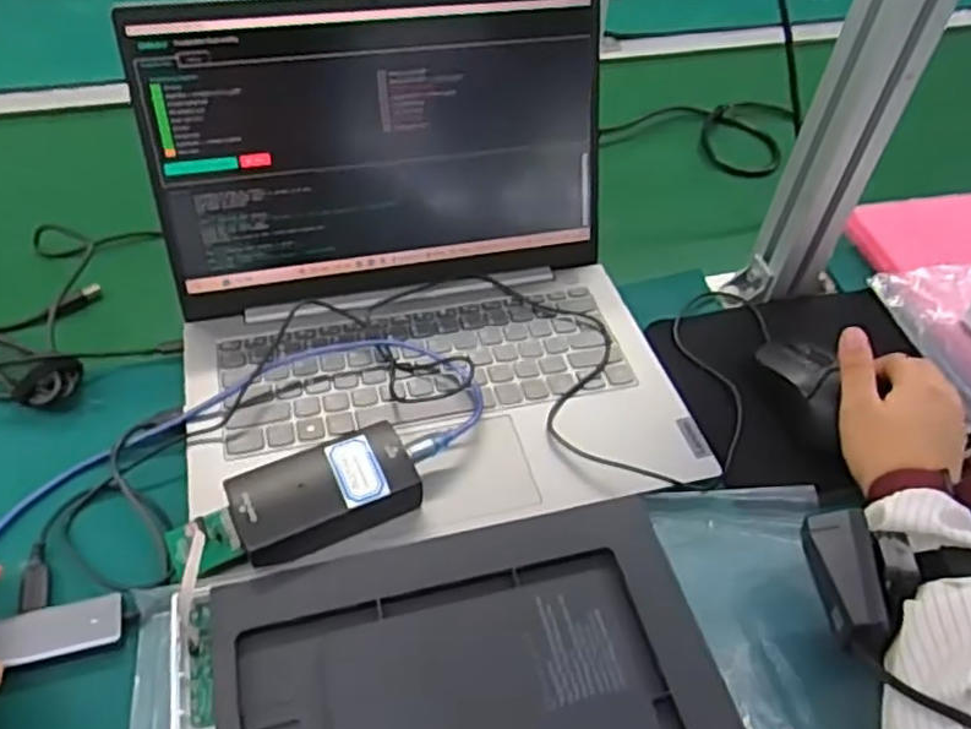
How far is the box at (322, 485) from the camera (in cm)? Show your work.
Opposite edges: (234, 530), (414, 461)
Real size ~ 11.1 cm
Apparent size = sqrt((414 - 234)**2 + (530 - 461)**2) = 193 px
Focal length ~ 770 px
Distance from the camera = focal length * real size / apparent size = 770 * 11.1 / 193 = 44.3 cm
